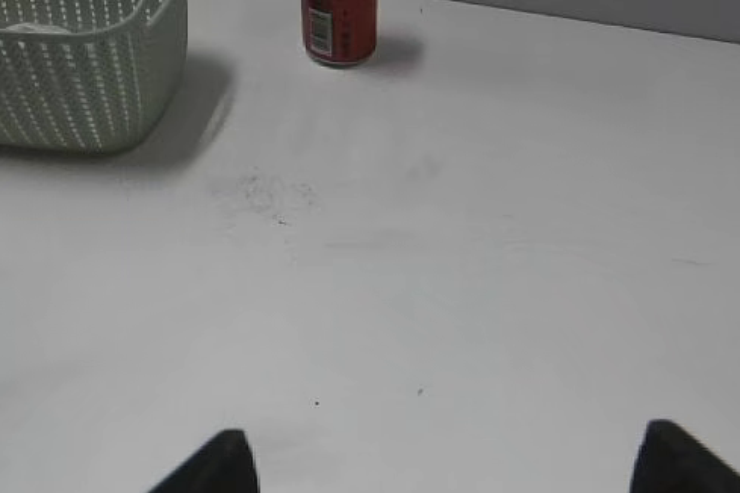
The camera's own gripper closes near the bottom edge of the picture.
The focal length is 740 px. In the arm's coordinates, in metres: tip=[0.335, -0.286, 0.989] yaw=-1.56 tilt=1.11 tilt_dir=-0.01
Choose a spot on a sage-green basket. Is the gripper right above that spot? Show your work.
Sage-green basket: pixel (76, 88)
Where the gripper would land: below the image
Offset right in the image ≈ -0.196 m
Offset up in the image ≈ 0.317 m
Image right, in the arm's axes = (cos(yaw), sin(yaw)) = (cos(-1.56), sin(-1.56)) = (0.011, -1.000)
Image up, in the arm's axes = (-sin(yaw), cos(yaw)) = (1.000, 0.011)
Move = offset right × image right + offset up × image up = -0.196 × (0.011, -1.000) + 0.317 × (1.000, 0.011) = (0.315, 0.199) m
Target = tip + move = (0.335, -0.286) + (0.315, 0.199) = (0.650, -0.087) m
Distance to move = √(0.315² + 0.199²) = 0.373 m
Lined up (within 0.02 m)? 0.373 ≥ 0.02, so no
